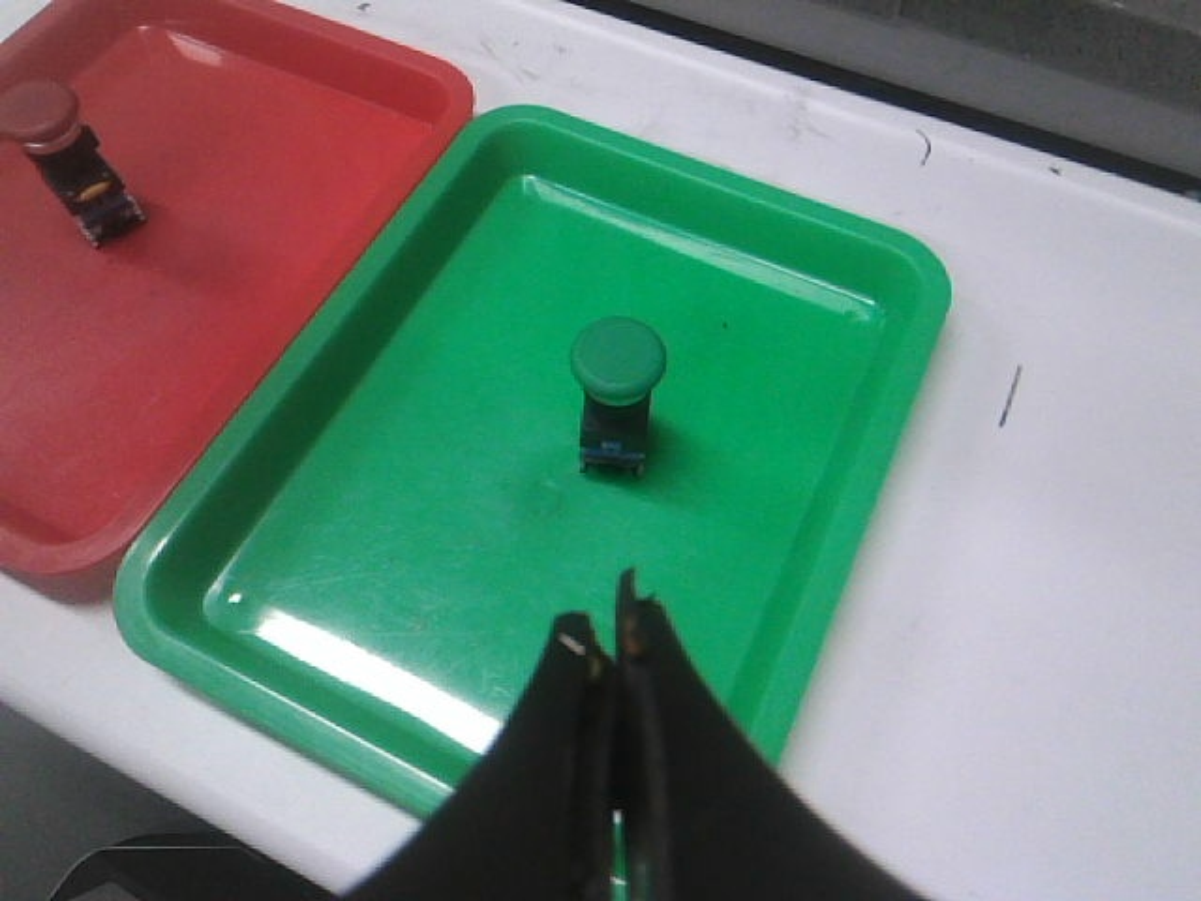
If the green button at (620, 355) were picked up and set down at the green tray at (357, 573), which way would it have moved across the image: left or right? left
Which way does the green button at (620, 355) have to go in the picture to reach the green tray at (357, 573)? Up or down? down
Do you think the green button at (620, 355) is too wide for the gripper fingers if they open to 56 mm? no
